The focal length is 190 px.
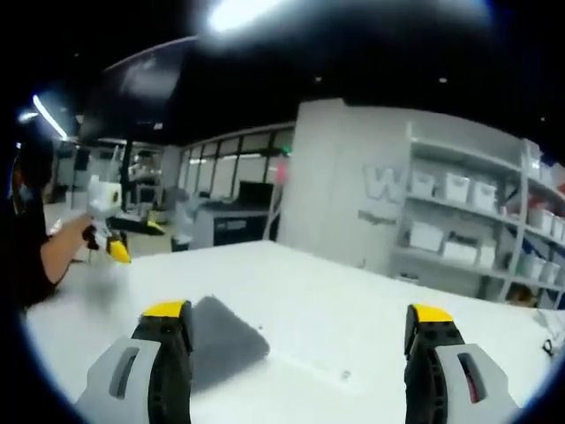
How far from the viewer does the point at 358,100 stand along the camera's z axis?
7.571 ft

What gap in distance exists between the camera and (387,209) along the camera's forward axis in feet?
7.368

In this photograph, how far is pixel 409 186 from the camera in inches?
66.52

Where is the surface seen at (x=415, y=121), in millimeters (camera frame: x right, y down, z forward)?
(1688, -1390, 1946)

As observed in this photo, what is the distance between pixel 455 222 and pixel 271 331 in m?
2.488

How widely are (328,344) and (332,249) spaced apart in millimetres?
2364

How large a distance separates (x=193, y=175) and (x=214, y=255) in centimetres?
551.1

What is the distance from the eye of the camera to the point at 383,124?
7.189ft

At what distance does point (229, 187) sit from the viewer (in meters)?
4.356

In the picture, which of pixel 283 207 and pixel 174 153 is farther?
pixel 174 153

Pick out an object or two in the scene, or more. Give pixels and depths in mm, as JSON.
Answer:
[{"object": "towel", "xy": [225, 341], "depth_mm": 224}]

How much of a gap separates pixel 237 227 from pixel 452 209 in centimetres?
281.4

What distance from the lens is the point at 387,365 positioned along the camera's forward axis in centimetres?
25.2

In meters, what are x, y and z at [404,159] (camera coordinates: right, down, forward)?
(1.464, -0.816, 2.087)

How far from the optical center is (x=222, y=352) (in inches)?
8.09

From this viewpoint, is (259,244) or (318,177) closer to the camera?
(259,244)

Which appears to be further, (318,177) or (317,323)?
(318,177)

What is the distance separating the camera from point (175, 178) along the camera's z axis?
5.251 metres
